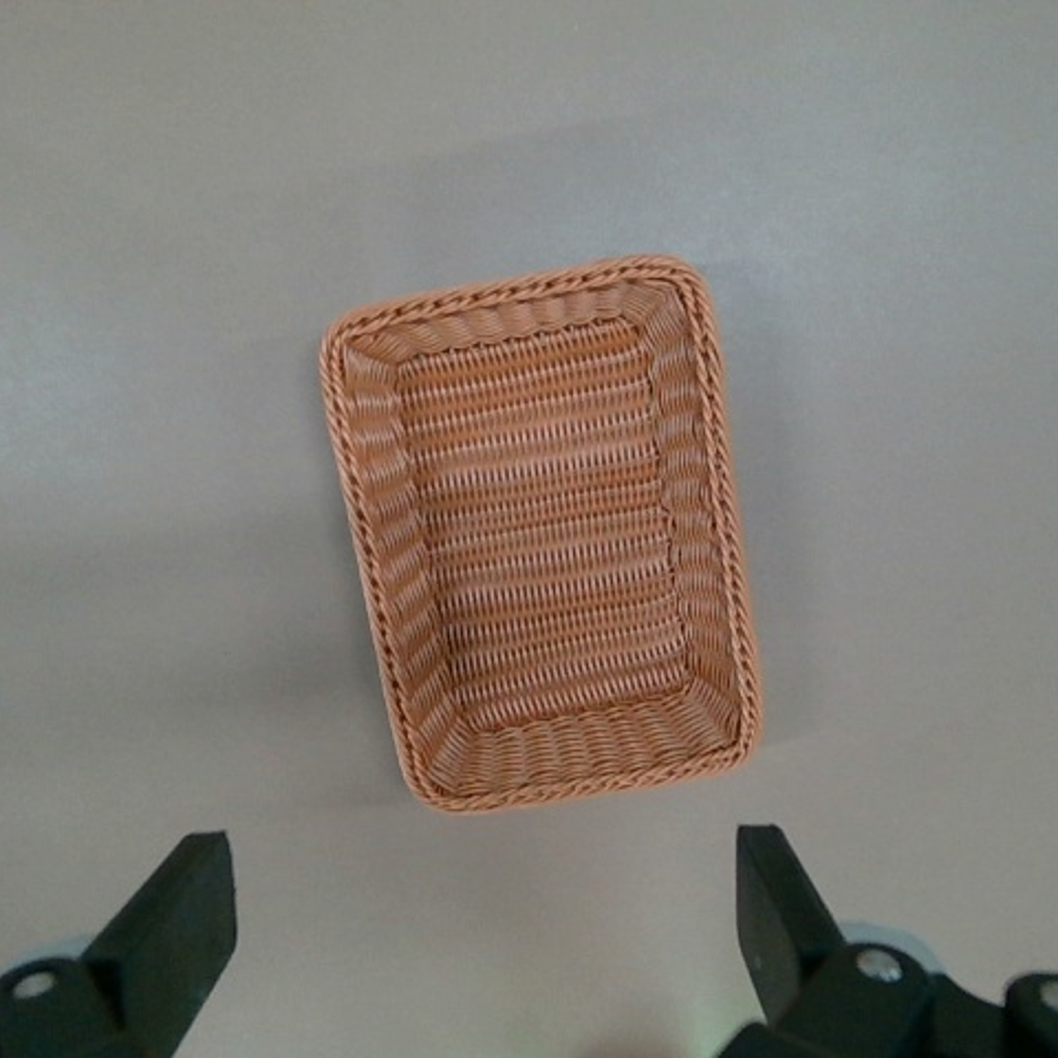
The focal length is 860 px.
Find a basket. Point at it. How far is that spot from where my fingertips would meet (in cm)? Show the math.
Where the fingertips would meet: pixel (486, 843), depth ≈ 16.4 cm
Basket: pixel (530, 435), depth ≈ 58.9 cm
Forward = object depth - fingertip depth = 58.9 - 16.4 = 42.5 cm
Right of the fingertips ≈ 0.2 cm
Down from the fingertips ≈ -12.7 cm
Straight-line distance = √(forward² + right² + down²) = √(42.5² + 0.2² + (-12.7)²) = 44.4 cm
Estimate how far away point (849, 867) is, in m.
0.648
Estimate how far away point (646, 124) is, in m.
0.554
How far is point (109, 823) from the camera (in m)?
0.651
